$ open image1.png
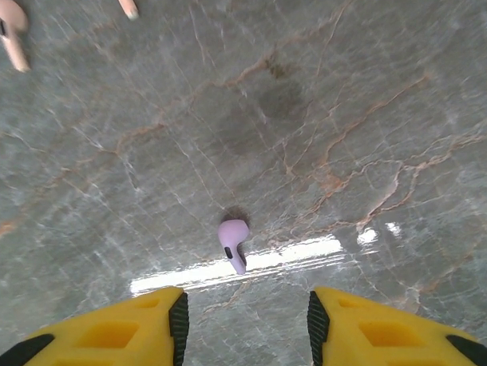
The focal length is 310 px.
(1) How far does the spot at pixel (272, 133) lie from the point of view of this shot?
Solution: approx. 15.9 centimetres
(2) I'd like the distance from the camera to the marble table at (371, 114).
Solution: approx. 15.3 centimetres
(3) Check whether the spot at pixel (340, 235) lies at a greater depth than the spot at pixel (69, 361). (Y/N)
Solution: Y
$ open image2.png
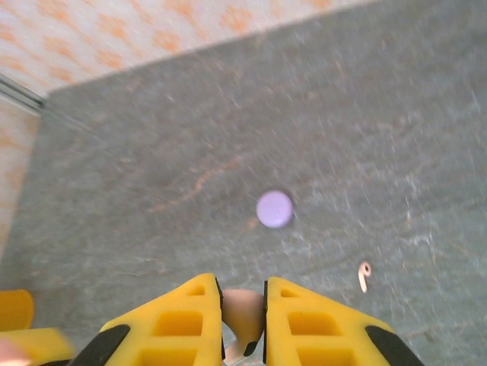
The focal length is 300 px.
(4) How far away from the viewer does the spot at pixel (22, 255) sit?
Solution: approx. 57.4 centimetres
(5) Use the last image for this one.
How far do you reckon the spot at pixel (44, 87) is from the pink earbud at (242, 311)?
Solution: approx. 83.1 centimetres
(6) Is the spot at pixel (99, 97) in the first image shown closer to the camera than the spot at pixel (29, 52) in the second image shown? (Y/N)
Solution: Y
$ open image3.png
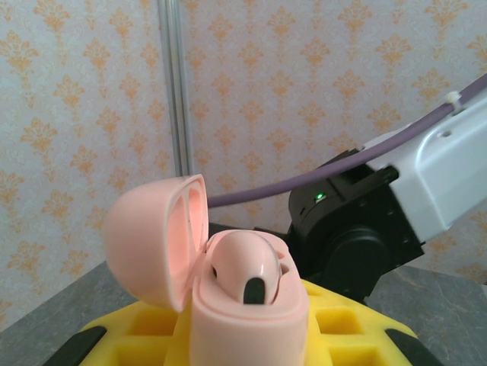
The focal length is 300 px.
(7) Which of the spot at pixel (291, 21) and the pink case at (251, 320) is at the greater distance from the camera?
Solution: the spot at pixel (291, 21)
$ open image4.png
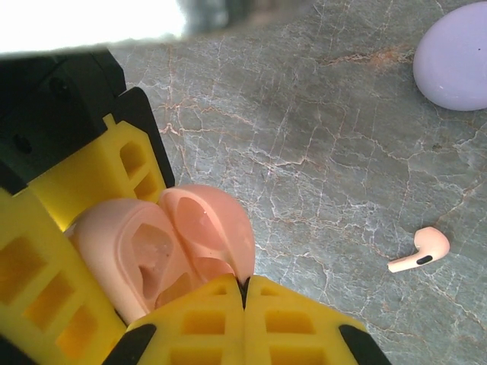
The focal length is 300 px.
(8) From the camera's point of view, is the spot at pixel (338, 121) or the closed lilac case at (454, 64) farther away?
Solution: the spot at pixel (338, 121)
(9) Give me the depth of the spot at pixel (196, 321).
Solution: approx. 7.1 centimetres
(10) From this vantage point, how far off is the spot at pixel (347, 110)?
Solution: approx. 17.5 centimetres
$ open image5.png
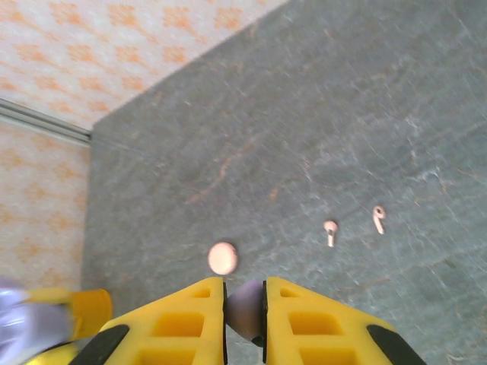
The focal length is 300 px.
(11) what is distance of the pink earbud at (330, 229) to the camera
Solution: approx. 38.3 centimetres
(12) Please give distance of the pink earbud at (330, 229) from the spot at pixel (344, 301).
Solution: approx. 8.8 centimetres
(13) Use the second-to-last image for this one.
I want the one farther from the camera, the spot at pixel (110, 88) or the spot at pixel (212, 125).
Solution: the spot at pixel (212, 125)
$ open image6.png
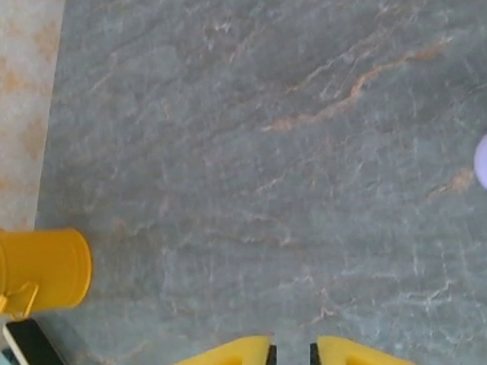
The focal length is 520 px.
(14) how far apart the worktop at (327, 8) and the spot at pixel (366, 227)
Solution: approx. 18.8 centimetres
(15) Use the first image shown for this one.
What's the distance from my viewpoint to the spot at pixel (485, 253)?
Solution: approx. 16.3 centimetres
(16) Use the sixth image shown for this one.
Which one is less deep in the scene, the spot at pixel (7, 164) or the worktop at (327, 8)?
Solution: the worktop at (327, 8)
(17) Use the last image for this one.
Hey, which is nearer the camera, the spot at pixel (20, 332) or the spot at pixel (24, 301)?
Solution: the spot at pixel (24, 301)
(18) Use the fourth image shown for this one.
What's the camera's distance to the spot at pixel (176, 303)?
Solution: approx. 7.3 centimetres
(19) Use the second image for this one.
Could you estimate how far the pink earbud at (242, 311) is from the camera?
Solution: approx. 9.0 centimetres
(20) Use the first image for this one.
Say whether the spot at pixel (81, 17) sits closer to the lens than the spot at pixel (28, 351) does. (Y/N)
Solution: N
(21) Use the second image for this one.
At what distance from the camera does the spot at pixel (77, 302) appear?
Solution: approx. 48.9 centimetres
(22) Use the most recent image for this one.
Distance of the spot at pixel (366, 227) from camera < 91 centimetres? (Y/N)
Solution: Y
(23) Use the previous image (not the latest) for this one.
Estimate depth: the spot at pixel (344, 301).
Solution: approx. 36.4 centimetres
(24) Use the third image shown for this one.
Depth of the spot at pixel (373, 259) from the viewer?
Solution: approx. 16.1 centimetres
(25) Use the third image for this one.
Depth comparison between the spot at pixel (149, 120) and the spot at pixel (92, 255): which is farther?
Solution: the spot at pixel (149, 120)
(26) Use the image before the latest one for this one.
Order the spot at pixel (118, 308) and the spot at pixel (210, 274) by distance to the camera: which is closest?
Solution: the spot at pixel (210, 274)
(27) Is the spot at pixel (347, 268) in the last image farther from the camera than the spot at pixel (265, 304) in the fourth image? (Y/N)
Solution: Y
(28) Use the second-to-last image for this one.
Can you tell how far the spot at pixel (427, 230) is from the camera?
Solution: approx. 33.1 centimetres
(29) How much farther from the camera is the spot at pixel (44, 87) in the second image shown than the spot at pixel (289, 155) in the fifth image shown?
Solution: 25.6 centimetres
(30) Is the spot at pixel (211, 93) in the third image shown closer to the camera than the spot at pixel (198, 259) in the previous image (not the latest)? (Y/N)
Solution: N
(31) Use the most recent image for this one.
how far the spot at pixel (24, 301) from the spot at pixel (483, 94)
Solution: approx. 48.3 centimetres
